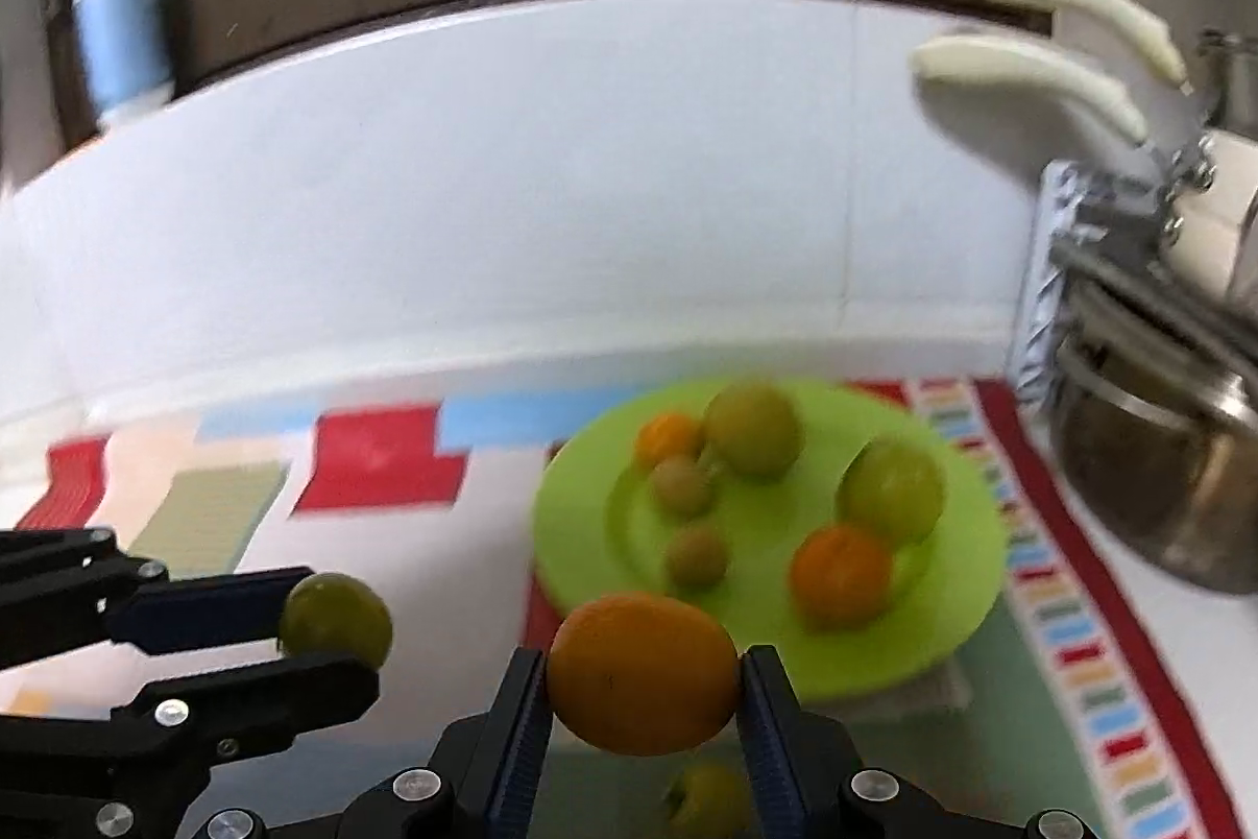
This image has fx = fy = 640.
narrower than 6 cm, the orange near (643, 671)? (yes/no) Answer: Yes.
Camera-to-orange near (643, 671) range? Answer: 10.6 cm.
